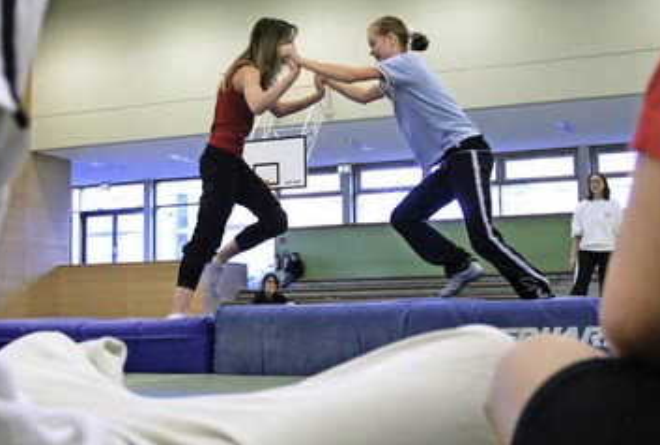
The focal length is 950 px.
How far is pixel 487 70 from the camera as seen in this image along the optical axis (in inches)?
450

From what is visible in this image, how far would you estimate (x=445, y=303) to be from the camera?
164 inches

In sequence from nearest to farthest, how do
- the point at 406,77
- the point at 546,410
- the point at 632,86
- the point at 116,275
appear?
1. the point at 546,410
2. the point at 406,77
3. the point at 632,86
4. the point at 116,275

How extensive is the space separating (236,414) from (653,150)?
550mm

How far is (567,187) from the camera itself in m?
14.0

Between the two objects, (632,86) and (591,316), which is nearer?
(591,316)

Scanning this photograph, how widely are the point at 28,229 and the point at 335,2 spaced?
548cm

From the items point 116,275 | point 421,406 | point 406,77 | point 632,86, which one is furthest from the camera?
point 116,275

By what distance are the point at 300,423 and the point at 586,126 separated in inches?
484

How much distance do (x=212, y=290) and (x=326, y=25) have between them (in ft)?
18.9

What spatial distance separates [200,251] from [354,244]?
7.13 metres

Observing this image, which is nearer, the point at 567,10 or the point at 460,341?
the point at 460,341

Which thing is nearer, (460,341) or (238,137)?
(460,341)

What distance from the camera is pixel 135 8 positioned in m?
13.4

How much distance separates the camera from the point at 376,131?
41.9 feet

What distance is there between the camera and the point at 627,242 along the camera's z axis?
67cm

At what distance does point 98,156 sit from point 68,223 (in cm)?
119

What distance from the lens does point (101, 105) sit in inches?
529

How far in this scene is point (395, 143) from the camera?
534 inches

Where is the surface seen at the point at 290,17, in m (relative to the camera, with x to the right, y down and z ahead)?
(-0.50, -2.64, 12.33)

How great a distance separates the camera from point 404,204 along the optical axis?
5.14 meters

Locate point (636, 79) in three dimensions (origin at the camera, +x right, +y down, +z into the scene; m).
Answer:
(3.55, -1.66, 10.79)

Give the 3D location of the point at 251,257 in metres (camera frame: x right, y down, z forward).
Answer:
(-1.27, 0.57, 15.69)
